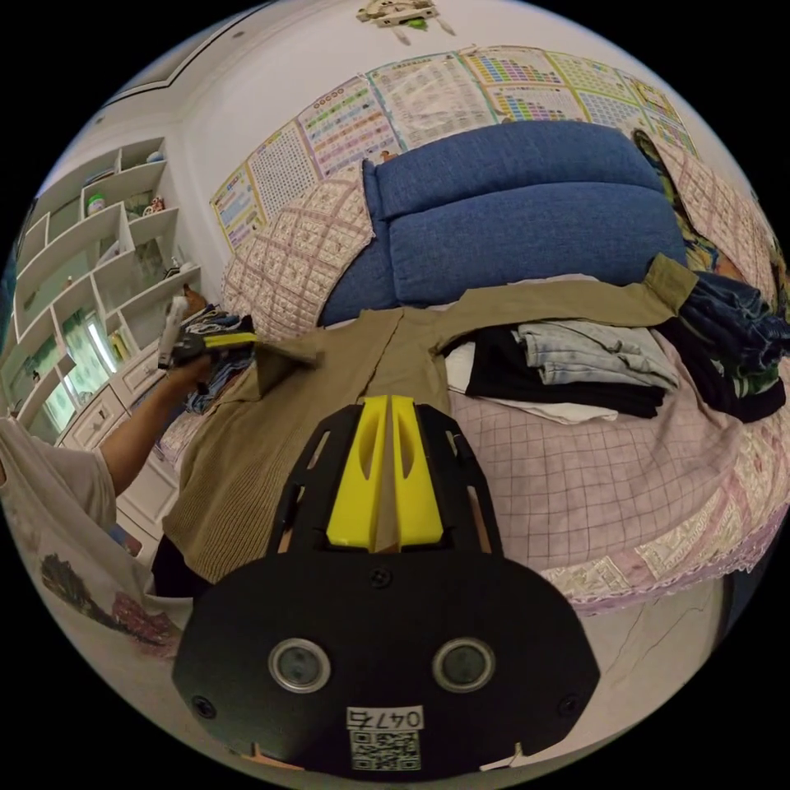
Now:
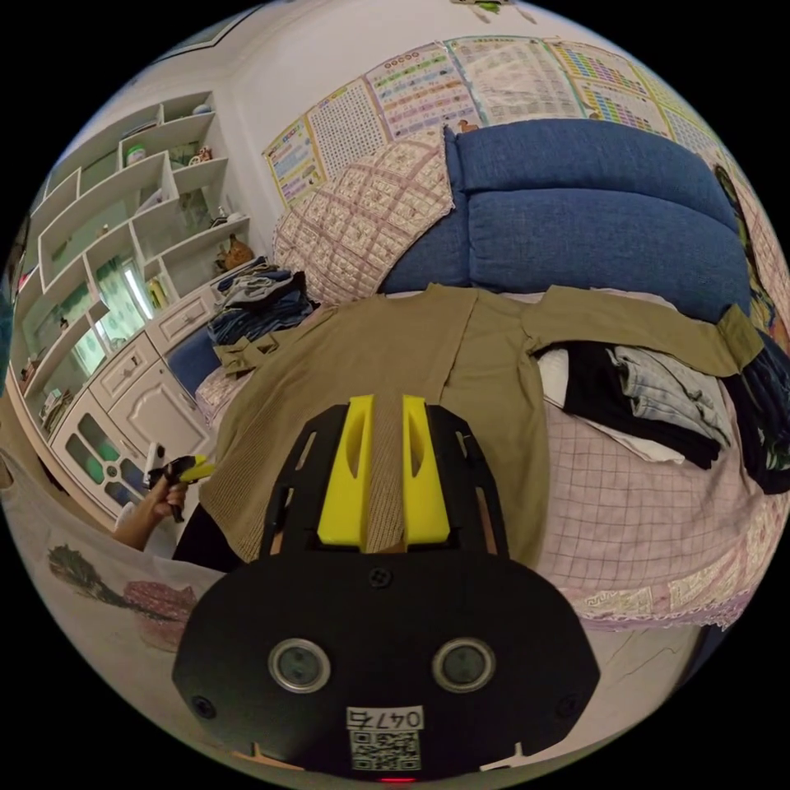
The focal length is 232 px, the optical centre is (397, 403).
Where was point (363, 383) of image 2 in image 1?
[296, 408]
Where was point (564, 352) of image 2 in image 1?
[472, 344]
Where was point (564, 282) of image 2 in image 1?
[481, 284]
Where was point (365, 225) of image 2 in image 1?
[299, 265]
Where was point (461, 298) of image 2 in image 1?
[387, 318]
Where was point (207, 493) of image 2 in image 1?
[169, 523]
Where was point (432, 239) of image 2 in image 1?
[357, 268]
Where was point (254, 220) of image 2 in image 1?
[205, 268]
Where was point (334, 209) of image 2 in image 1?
[271, 252]
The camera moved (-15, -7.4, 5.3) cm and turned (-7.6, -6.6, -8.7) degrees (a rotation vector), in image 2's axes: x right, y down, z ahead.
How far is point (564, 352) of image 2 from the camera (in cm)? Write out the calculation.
Match in image 1: (472, 344)
Lens distortion: too large to triangulate
Estimated depth ≈ 55.8 cm
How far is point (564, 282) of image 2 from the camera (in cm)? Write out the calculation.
Match in image 1: (481, 284)
Lens distortion: too large to triangulate
Estimated depth ≈ 78.8 cm
